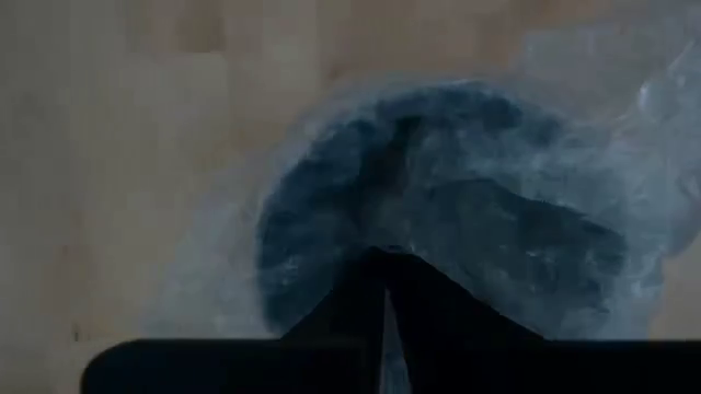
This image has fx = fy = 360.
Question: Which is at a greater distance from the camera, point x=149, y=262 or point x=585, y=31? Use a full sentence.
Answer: Between point x=149, y=262 and point x=585, y=31, the more distant from the lens is point x=149, y=262.

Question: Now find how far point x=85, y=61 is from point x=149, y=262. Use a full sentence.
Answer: Point x=85, y=61 lies at a distance from point x=149, y=262 of about 10.0 cm.

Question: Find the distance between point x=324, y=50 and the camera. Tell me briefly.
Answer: The camera depth at point x=324, y=50 is 15.7 cm.

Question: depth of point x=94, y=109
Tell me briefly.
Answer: The z-distance from the camera to point x=94, y=109 is 16.3 cm.

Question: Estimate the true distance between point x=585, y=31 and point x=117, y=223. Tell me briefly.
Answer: The distance from point x=585, y=31 to point x=117, y=223 is 24.0 cm.

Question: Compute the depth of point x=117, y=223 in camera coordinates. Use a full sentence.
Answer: From the viewpoint of this photo, point x=117, y=223 is 17.9 cm away.

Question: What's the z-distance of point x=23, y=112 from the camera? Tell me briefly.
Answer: Point x=23, y=112 lies at roughly 16.3 cm from the camera.

